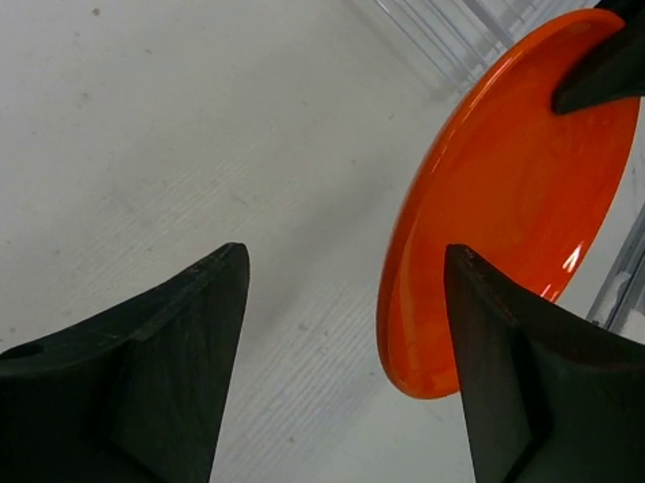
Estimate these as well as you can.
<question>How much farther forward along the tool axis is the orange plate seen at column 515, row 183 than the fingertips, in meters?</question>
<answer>Approximately 0.055 meters</answer>
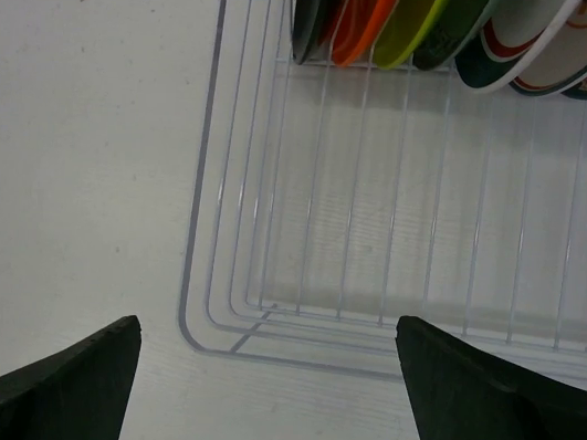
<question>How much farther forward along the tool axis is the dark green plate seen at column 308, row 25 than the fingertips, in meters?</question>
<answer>Approximately 0.200 meters</answer>
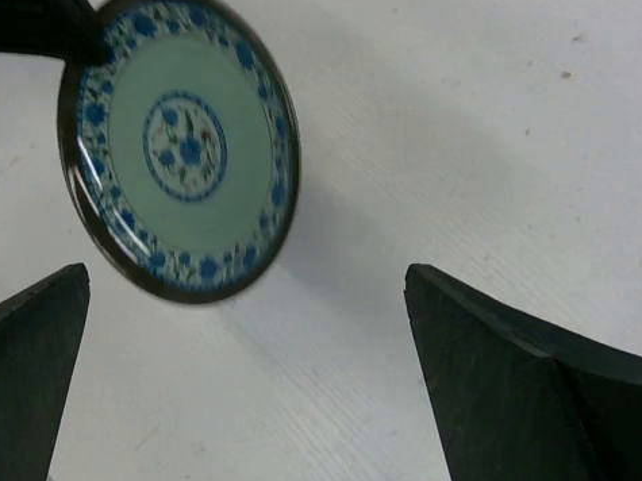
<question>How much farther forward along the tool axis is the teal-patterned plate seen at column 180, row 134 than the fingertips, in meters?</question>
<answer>Approximately 0.120 meters</answer>
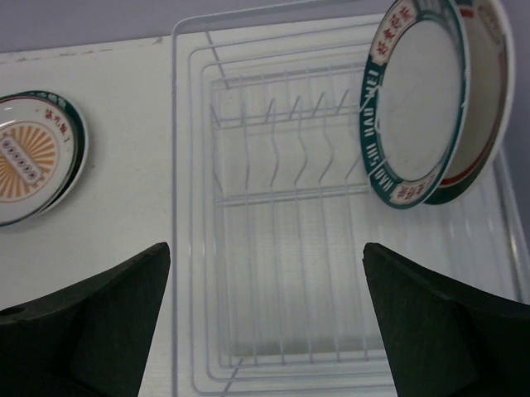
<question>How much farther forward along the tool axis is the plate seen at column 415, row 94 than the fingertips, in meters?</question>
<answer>Approximately 0.200 meters</answer>
